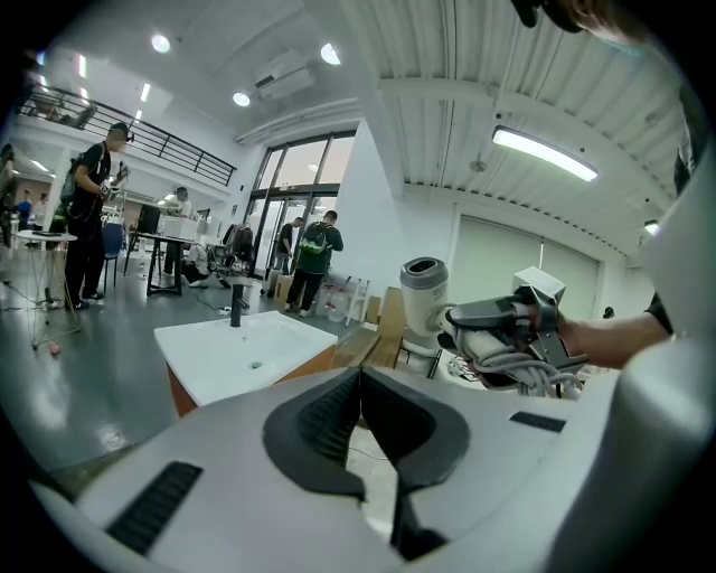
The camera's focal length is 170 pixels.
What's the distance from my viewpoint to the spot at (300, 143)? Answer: ~155.7 inches
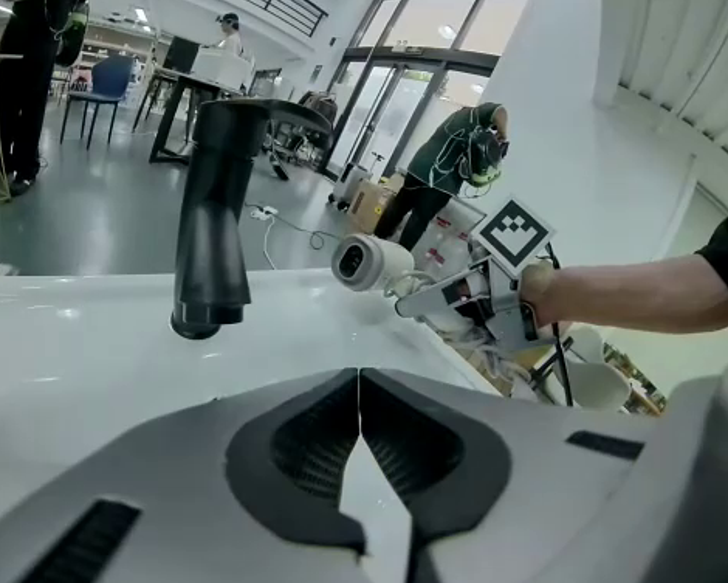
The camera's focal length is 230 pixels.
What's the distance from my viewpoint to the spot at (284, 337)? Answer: ~9.2 inches
